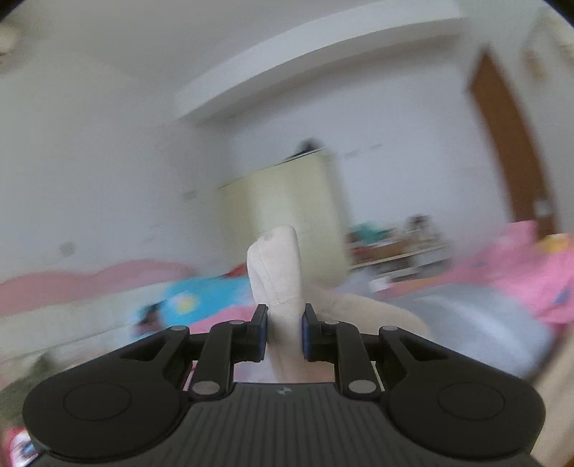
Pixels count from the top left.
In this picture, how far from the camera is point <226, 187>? About 2.510 meters.
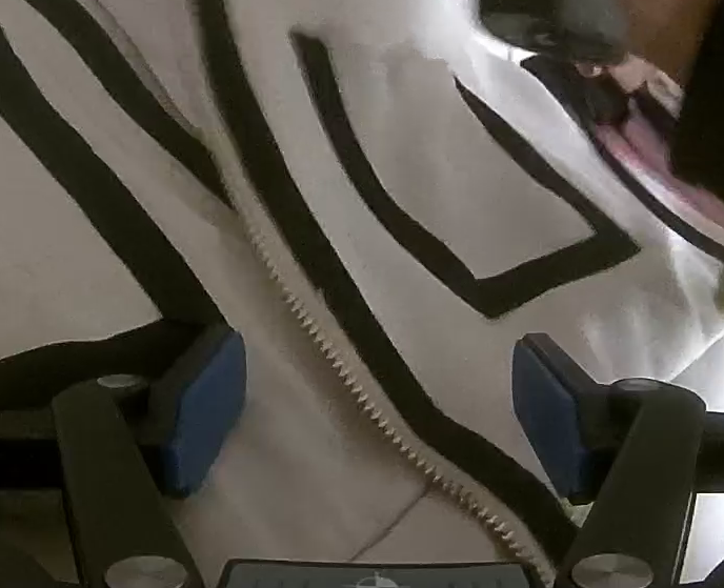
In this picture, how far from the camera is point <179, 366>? About 0.119 meters.
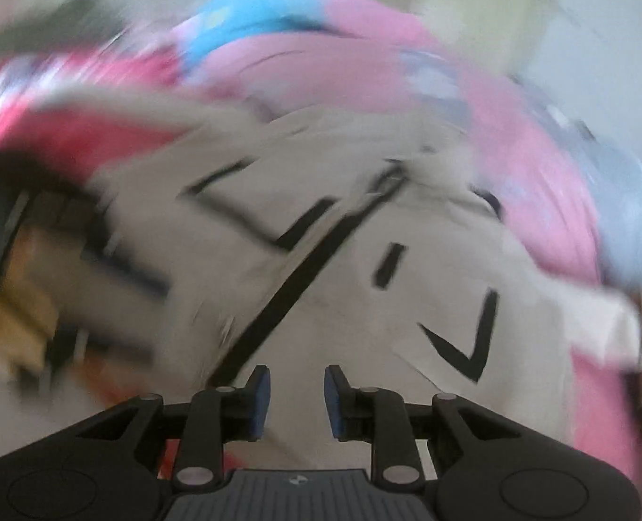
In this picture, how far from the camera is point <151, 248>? About 0.228 meters.
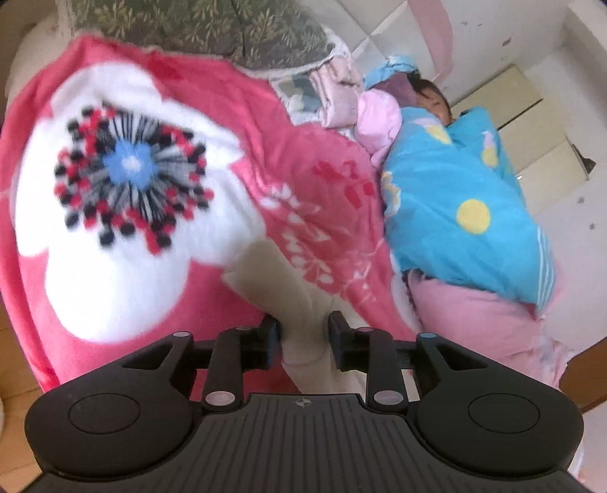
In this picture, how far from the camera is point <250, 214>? About 0.237 meters.
